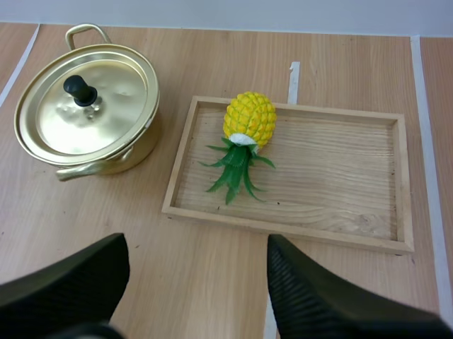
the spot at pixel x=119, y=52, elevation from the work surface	72 mm
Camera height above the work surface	316 mm
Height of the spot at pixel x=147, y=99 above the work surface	73 mm
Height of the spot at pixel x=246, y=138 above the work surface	58 mm
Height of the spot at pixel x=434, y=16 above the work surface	31 mm
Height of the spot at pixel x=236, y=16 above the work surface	24 mm
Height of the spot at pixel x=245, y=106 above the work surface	66 mm
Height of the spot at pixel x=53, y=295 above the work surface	241 mm
